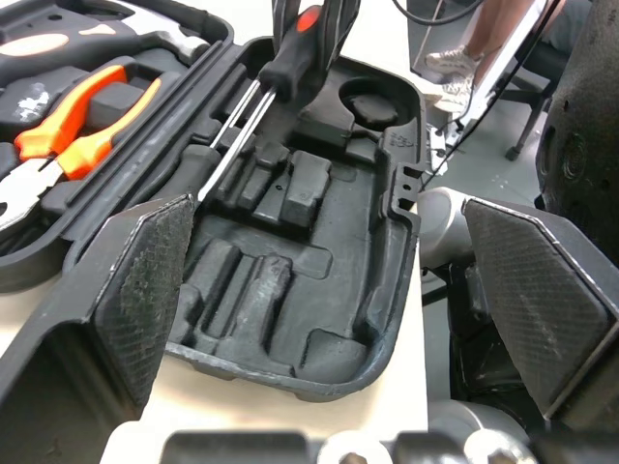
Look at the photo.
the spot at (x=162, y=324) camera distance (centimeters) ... 8
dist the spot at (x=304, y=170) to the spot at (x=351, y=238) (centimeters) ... 5
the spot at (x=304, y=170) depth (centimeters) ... 22
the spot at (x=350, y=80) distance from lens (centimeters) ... 29
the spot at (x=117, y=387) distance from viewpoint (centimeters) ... 6
